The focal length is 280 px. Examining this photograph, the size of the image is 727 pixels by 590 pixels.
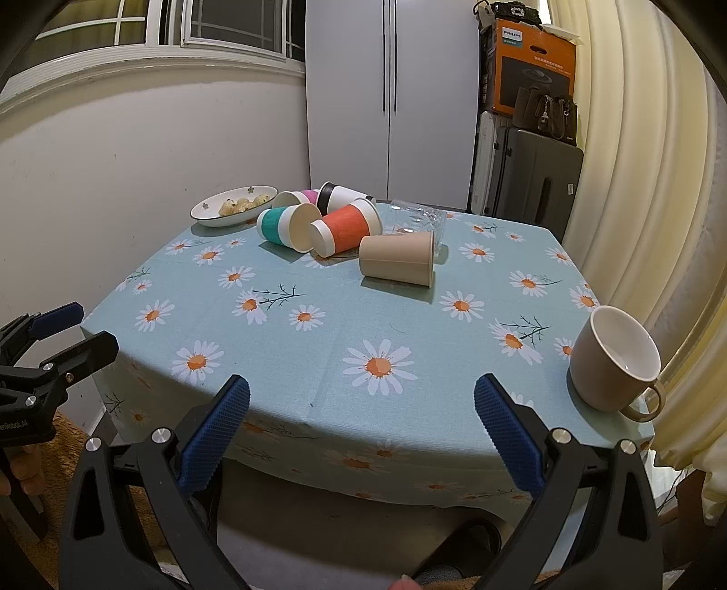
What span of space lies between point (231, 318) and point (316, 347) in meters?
0.114

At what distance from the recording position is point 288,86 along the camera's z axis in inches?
45.62

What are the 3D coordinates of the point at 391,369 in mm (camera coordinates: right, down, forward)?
(29, 62, 246)

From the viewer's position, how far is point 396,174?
60.66 inches

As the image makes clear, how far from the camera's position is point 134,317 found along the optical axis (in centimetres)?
29.6

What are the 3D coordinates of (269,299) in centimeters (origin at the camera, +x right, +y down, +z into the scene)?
(-10.9, -0.3, 32.6)

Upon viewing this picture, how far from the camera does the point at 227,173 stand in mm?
943

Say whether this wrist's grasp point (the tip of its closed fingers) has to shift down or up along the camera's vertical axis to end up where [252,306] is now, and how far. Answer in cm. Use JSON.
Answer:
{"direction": "up", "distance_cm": 3.0}

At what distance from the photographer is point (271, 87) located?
3.375 ft

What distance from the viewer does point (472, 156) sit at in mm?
1359

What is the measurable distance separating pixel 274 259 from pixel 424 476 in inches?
13.57

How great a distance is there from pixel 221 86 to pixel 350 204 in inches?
35.81

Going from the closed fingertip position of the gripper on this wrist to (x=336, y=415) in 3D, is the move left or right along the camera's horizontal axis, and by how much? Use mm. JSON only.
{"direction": "left", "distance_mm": 20}

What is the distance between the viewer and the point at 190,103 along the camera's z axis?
62.3cm

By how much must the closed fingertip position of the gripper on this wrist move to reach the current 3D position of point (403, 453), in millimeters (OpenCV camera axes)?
(33, 82, 63)

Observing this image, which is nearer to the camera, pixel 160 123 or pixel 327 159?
pixel 160 123

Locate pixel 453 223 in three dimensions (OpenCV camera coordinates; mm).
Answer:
(180, -149, 501)

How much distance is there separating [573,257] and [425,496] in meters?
1.199

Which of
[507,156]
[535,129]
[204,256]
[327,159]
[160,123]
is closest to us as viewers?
[204,256]

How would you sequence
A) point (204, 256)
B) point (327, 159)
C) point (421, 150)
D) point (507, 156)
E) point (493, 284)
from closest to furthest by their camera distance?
point (493, 284), point (204, 256), point (507, 156), point (421, 150), point (327, 159)

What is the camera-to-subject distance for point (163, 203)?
0.666 meters

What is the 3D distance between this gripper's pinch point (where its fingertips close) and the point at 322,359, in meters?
0.133

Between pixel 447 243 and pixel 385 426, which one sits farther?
pixel 447 243

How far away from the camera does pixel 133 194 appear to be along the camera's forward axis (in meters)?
0.540

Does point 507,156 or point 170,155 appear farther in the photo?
point 507,156

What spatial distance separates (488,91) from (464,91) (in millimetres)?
170

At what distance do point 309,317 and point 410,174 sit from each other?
4.874 feet
